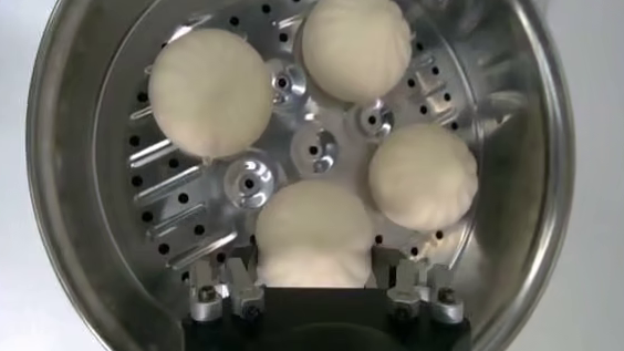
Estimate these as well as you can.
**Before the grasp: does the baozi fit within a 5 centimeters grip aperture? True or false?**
false

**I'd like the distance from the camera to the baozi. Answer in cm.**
It's 20.3 centimeters away.

